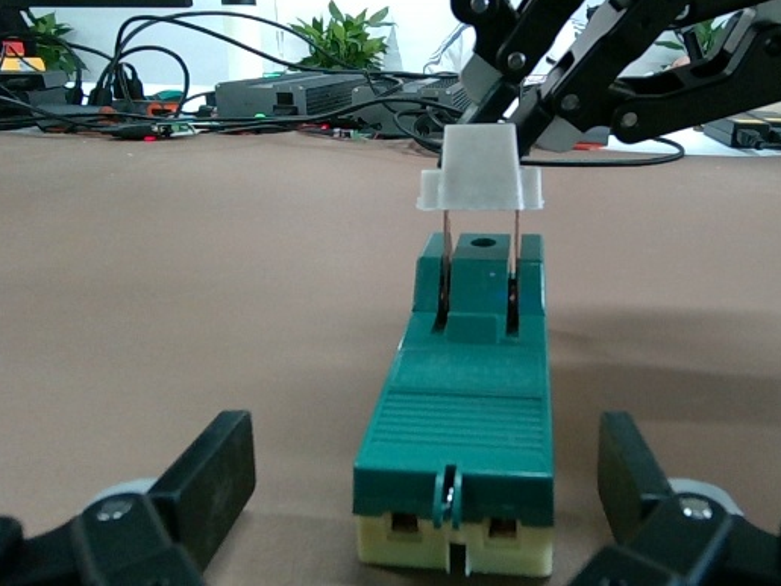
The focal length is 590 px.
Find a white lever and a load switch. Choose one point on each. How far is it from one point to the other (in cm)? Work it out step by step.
White lever: at (479, 172), depth ≈ 16.7 cm
Load switch: at (464, 421), depth ≈ 14.0 cm
Offset across the image ≈ 6.2 cm
Depth offset = 16.7 − 14.0 = 2.7 cm
Distance = √(offset across the image² + depth offset²) = √(6.2² + 2.7²) = 6.8 cm
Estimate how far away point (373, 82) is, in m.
0.763
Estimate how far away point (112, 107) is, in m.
0.734
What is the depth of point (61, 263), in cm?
30.4
